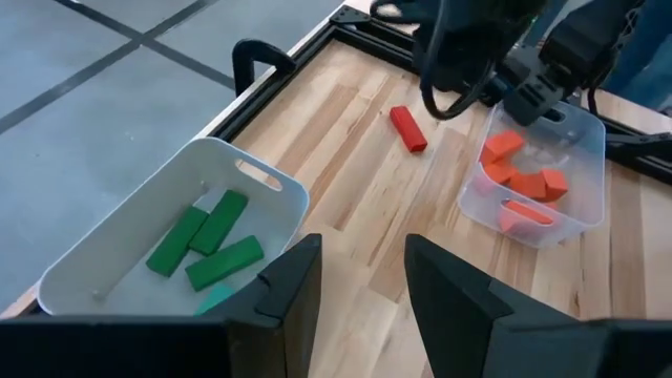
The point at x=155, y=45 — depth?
Looks like 177.3 cm.

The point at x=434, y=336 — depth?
Looks like 8.5 cm.

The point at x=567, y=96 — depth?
Looks like 46.5 cm.

